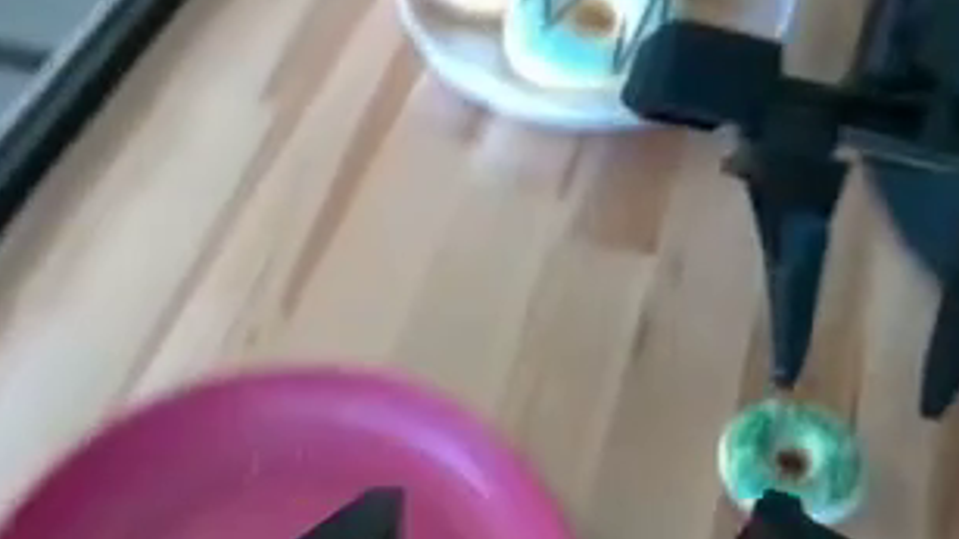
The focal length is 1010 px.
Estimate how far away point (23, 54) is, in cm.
201.0
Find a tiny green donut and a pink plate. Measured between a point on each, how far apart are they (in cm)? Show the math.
Tiny green donut: at (789, 450), depth ≈ 35.1 cm
Pink plate: at (210, 481), depth ≈ 35.9 cm
Gap in the image plane ≈ 20.4 cm
Depth gap = 35.9 - 35.1 = 0.8 cm
Distance = √(gap in the image plane² + depth gap²) = √(20.4² + 0.8²) = 20.4 cm
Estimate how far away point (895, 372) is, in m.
0.389
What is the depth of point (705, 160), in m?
0.461
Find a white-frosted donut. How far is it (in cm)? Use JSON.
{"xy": [596, 1], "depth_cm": 47.0}
